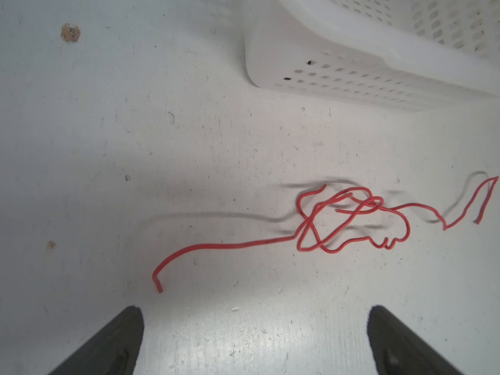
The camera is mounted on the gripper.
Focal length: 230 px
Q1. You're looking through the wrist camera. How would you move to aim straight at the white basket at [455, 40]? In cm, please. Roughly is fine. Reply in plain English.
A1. I'd say 21 cm to the right and 10 cm up.

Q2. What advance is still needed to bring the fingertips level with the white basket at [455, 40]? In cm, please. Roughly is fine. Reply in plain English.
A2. 21 cm ahead.

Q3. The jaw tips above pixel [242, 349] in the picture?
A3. Yes.

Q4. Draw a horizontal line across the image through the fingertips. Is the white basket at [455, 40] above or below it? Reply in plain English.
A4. In the image, the white basket at [455, 40] is above the fingertips.

